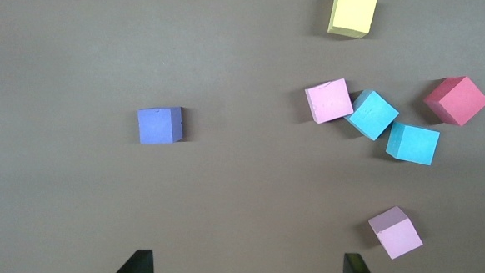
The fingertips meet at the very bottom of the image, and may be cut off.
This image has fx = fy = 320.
After going 22 cm forward, am I still short of the blue block at <375, 114>? Return a boolean. True
How far must the arm move sideways so the gripper is aligned with the pink block at <328, 98> (centimetres)? Right: 10.8 cm.
Please say if the blue block at <375, 114> is on the left or right of the tool. Right.
